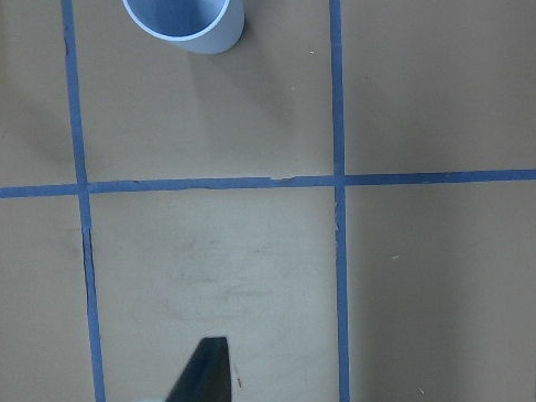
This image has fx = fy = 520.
left or right from the fingertips to the cup at (183, 2) - left
the cup at (183, 2) approach depth from the gripper tips - 32 cm
